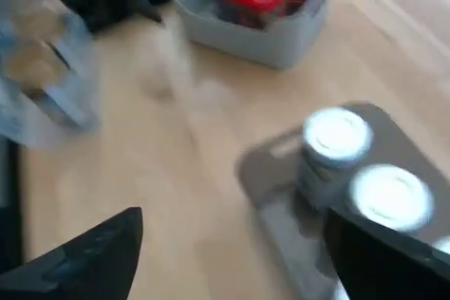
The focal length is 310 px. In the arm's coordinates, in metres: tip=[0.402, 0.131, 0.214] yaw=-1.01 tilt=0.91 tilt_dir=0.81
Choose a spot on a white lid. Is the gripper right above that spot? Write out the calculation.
White lid: at (390, 195)
Where the gripper would land: (285, 298)
Offset right in the image ~ 0.082 m
Offset up in the image ~ 0.049 m
Image right, in the arm's axes = (cos(yaw), sin(yaw)) = (cos(-1.01), sin(-1.01)) = (0.532, -0.847)
Image up, in the arm's axes = (-sin(yaw), cos(yaw)) = (0.847, 0.532)
Move = offset right * image right + offset up * image up = 0.082 * (0.532, -0.847) + 0.049 * (0.847, 0.532) = (0.085, -0.043) m
Goal = tip + move = (0.402, 0.131) + (0.085, -0.043) = (0.487, 0.088) m
Distance to move = sqrt(0.085**2 + (-0.043)**2) = 0.095 m
Lined up (within 0.02 m)? 0.095 >= 0.02, so no
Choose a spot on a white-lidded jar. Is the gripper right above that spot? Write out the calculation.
White-lidded jar: at (337, 132)
Where the gripper would land: (285, 298)
Offset right in the image ~ 0.059 m
Offset up in the image ~ 0.102 m
Image right, in the arm's axes = (cos(yaw), sin(yaw)) = (cos(-1.01), sin(-1.01)) = (0.532, -0.847)
Image up, in the arm's axes = (-sin(yaw), cos(yaw)) = (0.847, 0.532)
Move = offset right * image right + offset up * image up = 0.059 * (0.532, -0.847) + 0.102 * (0.847, 0.532) = (0.118, 0.004) m
Goal = tip + move = (0.402, 0.131) + (0.118, 0.004) = (0.520, 0.135) m
Distance to move = sqrt(0.118**2 + 0.004**2) = 0.118 m
Lined up (within 0.02 m)? 0.118 >= 0.02, so no
